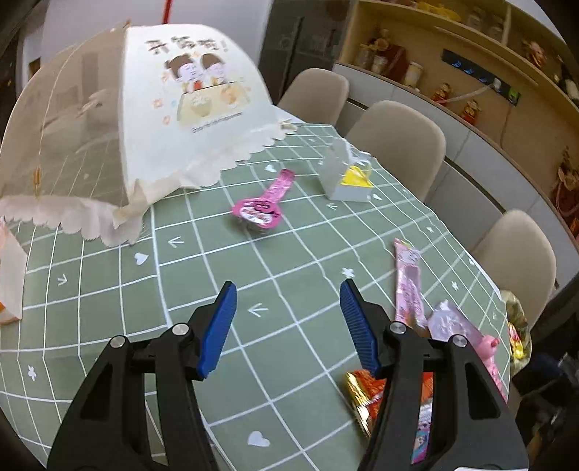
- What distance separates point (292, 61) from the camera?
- It's 1.23 m away.
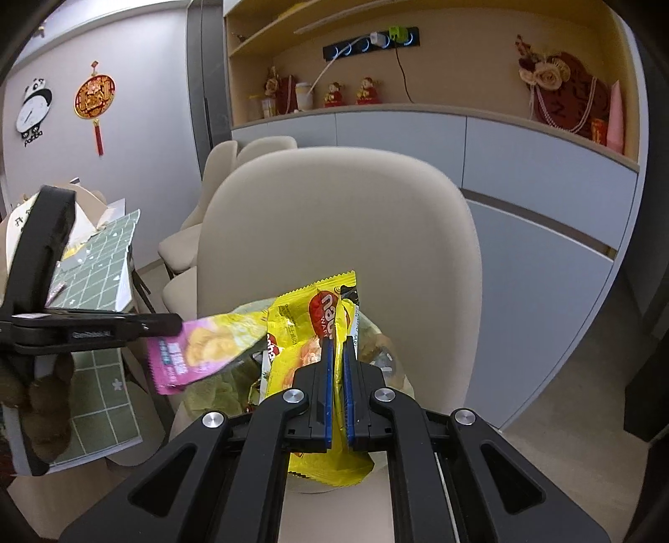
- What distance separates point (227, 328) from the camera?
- It's 0.19 m away.
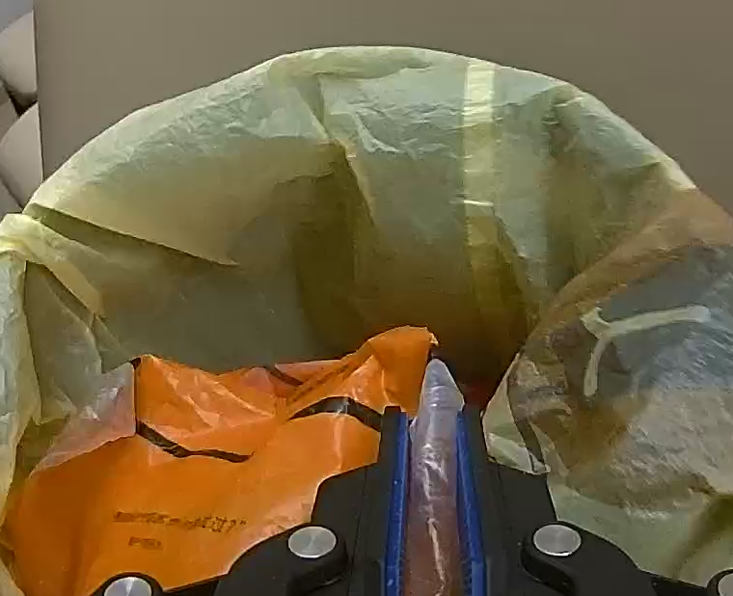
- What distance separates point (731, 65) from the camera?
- It's 0.13 m away.
